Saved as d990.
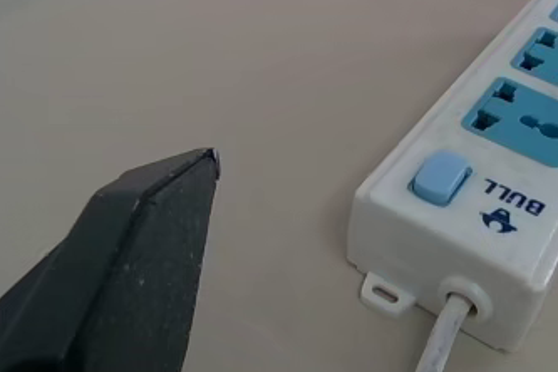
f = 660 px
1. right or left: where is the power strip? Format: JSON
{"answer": "right"}
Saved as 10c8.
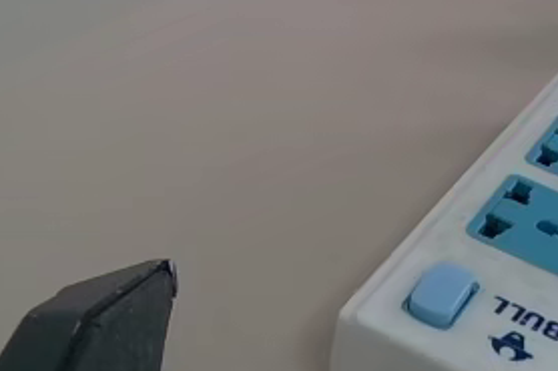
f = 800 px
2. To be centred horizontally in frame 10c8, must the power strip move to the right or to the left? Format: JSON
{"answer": "left"}
